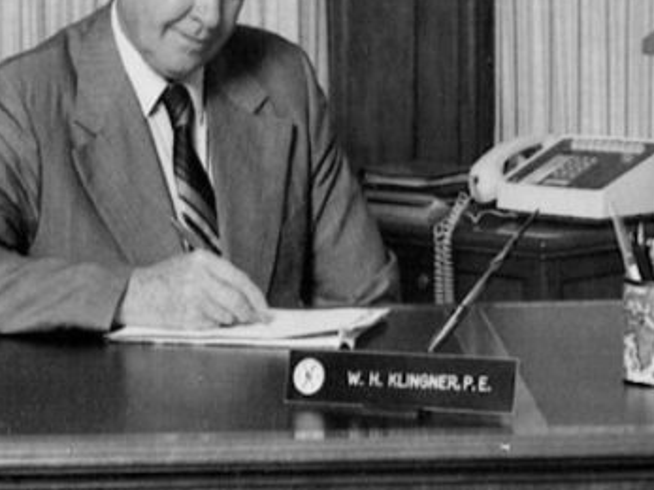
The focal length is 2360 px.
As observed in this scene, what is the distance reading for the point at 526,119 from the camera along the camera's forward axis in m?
4.76

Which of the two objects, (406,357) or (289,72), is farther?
(289,72)

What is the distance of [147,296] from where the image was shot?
308cm

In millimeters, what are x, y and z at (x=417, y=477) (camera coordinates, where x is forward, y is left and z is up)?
(2515, -96, -247)

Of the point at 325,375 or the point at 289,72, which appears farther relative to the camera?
the point at 289,72

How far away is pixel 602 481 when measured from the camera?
8.29 feet

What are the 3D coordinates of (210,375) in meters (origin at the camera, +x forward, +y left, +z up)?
(2.85, 0.14, -0.16)

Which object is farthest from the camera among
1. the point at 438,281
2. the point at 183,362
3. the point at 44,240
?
the point at 438,281

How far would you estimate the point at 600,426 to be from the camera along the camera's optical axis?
8.40 feet

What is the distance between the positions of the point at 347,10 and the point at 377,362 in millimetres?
2168

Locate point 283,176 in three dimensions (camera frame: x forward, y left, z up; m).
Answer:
(3.65, 0.07, 0.11)

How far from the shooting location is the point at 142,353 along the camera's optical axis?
2996mm

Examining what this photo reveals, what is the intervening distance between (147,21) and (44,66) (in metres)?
0.19

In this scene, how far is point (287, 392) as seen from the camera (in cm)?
269

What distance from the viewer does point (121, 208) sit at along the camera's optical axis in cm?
350

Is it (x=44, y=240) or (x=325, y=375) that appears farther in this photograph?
(x=44, y=240)

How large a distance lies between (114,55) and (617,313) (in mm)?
863

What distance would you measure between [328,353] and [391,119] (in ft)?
6.91

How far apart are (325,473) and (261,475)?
0.22 feet

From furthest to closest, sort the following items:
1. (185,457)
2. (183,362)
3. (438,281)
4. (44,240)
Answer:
1. (438,281)
2. (44,240)
3. (183,362)
4. (185,457)

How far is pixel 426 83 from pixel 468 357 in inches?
86.7

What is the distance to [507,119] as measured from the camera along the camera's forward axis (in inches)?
188

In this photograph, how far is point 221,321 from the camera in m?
3.05
